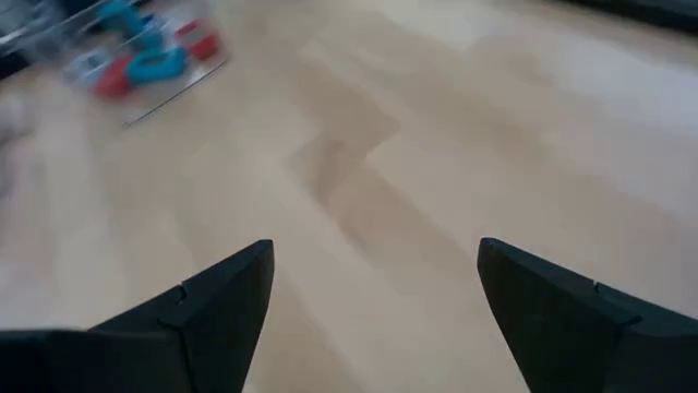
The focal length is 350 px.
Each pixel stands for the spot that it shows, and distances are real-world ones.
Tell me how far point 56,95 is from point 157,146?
0.24m

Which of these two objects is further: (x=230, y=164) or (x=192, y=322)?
(x=230, y=164)

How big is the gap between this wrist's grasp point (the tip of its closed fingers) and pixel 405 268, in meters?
0.11

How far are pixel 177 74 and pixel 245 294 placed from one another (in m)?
0.40

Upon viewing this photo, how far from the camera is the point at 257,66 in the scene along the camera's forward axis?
0.38 meters

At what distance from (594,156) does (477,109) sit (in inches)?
3.35

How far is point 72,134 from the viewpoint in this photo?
38.8 cm

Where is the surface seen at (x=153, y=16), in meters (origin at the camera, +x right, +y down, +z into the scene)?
(-0.277, -0.254, 0.500)

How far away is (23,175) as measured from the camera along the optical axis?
1.191 ft

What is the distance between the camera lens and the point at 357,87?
318 millimetres

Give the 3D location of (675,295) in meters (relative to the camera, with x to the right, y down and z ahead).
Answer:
(0.159, 0.049, 0.171)

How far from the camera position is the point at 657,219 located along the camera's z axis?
0.631 feet

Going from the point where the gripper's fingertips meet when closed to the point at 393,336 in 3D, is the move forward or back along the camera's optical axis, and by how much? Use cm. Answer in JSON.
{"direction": "forward", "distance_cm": 8.1}

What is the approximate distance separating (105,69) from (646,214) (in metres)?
0.54

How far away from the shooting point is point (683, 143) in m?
0.21

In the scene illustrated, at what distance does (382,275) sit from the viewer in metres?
0.21

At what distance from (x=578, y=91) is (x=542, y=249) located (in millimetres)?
136

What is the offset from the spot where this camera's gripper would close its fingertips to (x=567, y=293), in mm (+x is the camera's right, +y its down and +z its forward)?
(33, 1, -40)

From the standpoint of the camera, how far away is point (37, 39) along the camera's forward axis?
1.718 ft

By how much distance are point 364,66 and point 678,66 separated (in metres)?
0.24

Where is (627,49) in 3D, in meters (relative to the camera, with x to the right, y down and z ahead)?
(0.215, -0.111, 0.269)

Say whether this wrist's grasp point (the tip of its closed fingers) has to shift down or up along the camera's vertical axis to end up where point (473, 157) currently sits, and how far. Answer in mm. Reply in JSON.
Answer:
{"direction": "up", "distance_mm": 44}

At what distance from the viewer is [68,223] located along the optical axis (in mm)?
305

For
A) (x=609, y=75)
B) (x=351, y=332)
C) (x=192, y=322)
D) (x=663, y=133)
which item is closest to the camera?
(x=192, y=322)

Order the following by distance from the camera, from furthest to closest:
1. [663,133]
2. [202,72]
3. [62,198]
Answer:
1. [202,72]
2. [62,198]
3. [663,133]

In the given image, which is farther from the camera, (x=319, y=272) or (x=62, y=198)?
(x=62, y=198)

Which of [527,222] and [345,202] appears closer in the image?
[527,222]
